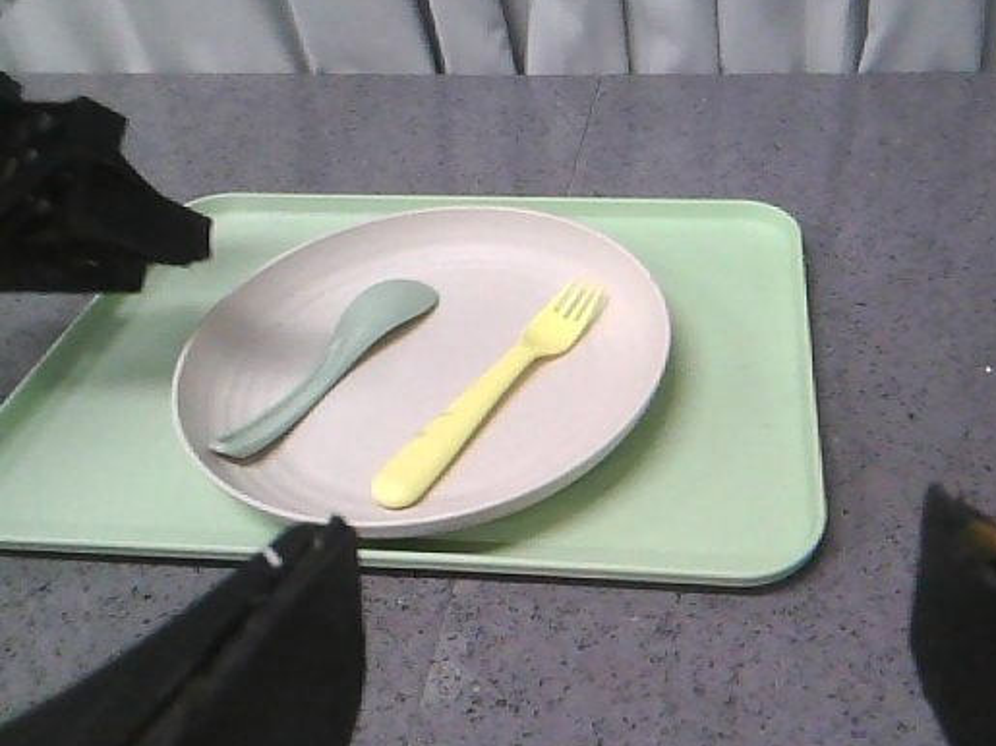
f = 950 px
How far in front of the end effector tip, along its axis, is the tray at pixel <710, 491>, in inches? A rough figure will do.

10 in

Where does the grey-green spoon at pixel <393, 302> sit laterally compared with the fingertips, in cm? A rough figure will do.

left: 12 cm

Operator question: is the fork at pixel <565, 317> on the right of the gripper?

no

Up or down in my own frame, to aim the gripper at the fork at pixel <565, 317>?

down

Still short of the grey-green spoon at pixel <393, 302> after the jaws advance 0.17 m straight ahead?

yes

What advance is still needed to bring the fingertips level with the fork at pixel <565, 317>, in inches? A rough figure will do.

14 in

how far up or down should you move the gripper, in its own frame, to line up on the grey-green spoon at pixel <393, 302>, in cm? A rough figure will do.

down: 9 cm

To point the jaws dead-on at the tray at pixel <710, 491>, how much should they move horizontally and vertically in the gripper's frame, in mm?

right: 36 mm and down: 135 mm

